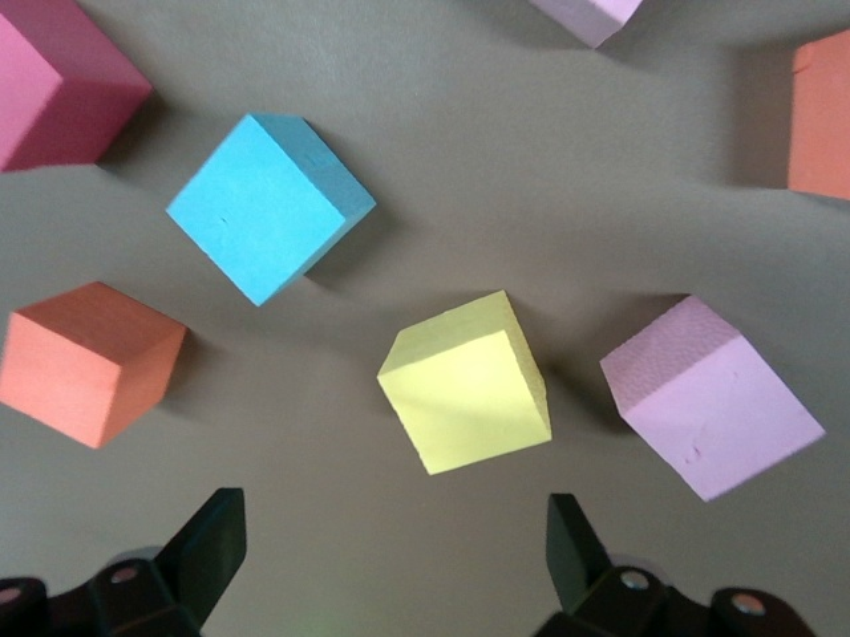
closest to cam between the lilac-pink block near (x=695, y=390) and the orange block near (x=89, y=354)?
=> the lilac-pink block
